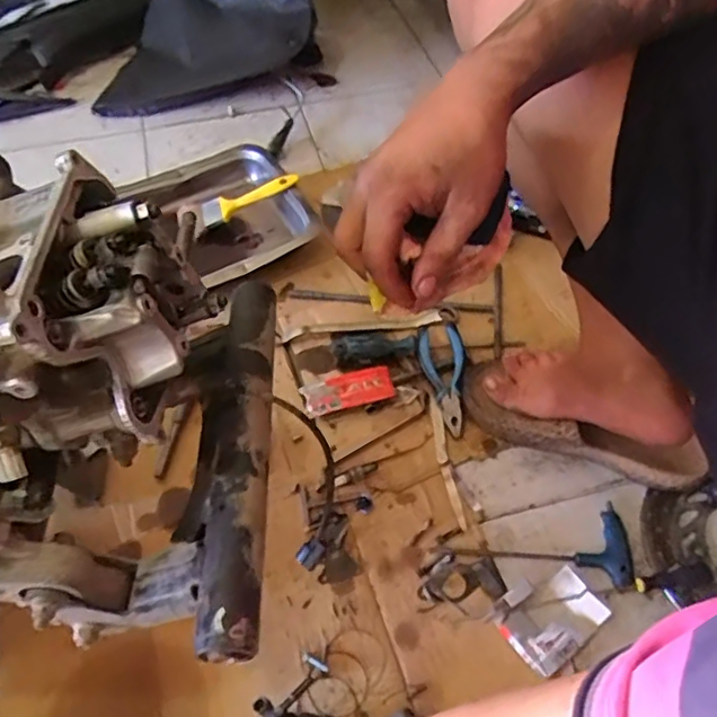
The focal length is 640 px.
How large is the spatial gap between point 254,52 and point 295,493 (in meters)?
1.05

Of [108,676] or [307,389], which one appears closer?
[108,676]

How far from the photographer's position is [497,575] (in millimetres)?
669

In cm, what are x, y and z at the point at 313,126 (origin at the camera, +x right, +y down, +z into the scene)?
(-8.9, -46.5, 128.1)

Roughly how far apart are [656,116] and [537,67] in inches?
4.86

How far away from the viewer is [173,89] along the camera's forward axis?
1.36 meters

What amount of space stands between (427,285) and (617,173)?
184 millimetres

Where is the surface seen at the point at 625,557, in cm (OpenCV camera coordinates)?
(28.2, 21.0, 67.4)

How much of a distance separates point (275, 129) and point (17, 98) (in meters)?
0.58

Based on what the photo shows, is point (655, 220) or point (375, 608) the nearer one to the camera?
point (655, 220)

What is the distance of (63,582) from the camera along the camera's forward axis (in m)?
0.39

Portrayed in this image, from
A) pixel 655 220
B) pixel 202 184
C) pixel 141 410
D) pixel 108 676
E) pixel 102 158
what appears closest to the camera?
pixel 141 410

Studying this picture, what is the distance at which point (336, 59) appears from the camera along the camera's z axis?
1.52m

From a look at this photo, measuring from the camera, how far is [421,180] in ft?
1.24

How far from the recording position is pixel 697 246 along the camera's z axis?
45.7 cm

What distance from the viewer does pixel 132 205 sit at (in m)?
0.34

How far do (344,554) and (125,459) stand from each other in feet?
1.10

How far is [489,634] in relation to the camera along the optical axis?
25.06 inches

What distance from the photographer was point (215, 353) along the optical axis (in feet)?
1.67

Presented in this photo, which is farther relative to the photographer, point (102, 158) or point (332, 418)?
point (102, 158)

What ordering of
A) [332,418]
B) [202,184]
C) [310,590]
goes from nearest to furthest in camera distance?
[310,590] < [332,418] < [202,184]

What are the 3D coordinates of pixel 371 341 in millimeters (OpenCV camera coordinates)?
(17, -23, 853)

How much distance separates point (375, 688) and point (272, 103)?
3.825 feet
